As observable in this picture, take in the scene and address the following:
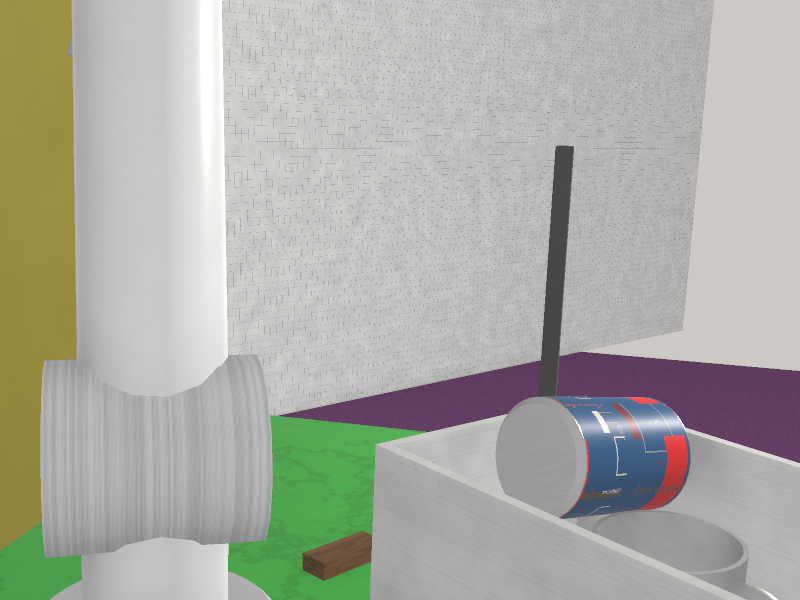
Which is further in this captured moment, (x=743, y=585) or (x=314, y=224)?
(x=314, y=224)

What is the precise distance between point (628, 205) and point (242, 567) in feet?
15.821

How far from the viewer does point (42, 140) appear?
36.02 inches

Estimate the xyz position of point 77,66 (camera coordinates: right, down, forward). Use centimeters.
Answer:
(-17.4, -12.6, 55.8)

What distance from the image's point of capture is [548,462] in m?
0.614

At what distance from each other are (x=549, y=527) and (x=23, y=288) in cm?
56.0

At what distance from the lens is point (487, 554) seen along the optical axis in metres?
0.579

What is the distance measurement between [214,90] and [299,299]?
3440mm

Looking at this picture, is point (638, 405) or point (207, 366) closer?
point (207, 366)

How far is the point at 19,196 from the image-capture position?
887mm

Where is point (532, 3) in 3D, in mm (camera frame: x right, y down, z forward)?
(588, -1315, 4599)

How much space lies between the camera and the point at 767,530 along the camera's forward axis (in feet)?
2.162

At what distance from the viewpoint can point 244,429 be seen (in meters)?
0.545

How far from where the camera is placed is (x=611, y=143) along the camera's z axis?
16.909ft

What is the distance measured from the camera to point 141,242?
1.779 ft

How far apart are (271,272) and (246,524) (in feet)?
11.031

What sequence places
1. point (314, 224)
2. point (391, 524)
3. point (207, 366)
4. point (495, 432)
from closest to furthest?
1. point (207, 366)
2. point (391, 524)
3. point (495, 432)
4. point (314, 224)

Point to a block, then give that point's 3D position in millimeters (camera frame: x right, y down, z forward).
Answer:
[338,556], at (-44, 182, 734)
